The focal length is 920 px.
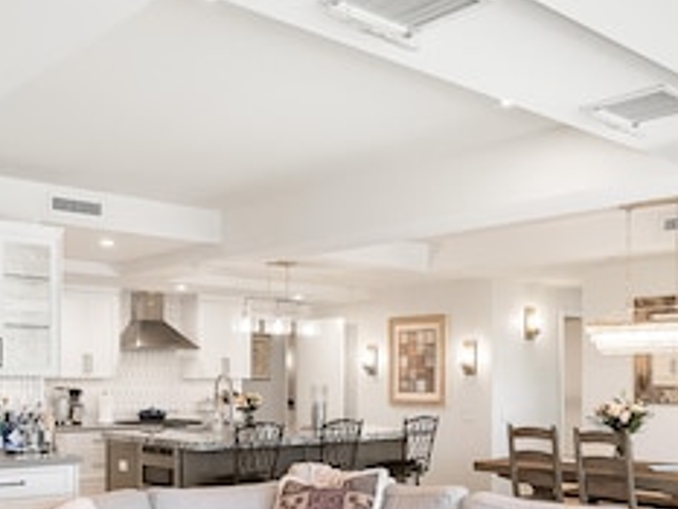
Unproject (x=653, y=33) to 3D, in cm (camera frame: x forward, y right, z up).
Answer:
(271, 90, 62)

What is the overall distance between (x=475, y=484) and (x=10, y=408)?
15.7 feet

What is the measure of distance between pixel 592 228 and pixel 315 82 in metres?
3.85

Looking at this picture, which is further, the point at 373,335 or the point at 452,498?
the point at 373,335

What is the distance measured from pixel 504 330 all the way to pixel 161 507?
5.97 m

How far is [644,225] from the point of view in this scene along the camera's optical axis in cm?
694

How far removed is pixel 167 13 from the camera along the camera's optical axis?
3.43 meters

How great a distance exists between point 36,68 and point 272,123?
1.80 metres

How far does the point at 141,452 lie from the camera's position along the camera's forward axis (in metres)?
7.10

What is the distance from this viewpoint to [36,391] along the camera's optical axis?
6435mm

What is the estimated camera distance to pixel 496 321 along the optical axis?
9.28 m

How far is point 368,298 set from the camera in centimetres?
1072

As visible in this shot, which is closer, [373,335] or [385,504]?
[385,504]

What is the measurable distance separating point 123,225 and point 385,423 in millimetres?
4729

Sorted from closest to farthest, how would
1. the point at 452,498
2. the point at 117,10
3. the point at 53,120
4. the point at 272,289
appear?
the point at 117,10 < the point at 452,498 < the point at 53,120 < the point at 272,289

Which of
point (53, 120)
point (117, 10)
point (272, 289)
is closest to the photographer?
point (117, 10)

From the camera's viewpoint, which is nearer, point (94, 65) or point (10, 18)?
point (10, 18)

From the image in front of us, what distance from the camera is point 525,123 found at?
15.6 ft

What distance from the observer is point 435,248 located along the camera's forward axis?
8.74m

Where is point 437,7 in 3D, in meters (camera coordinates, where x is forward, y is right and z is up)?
(2.94, 0.31, 0.75)

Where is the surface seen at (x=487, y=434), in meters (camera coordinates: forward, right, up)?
(9.10, 1.50, -1.82)

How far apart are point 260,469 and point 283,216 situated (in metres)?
1.95

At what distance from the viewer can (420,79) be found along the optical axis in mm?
4131
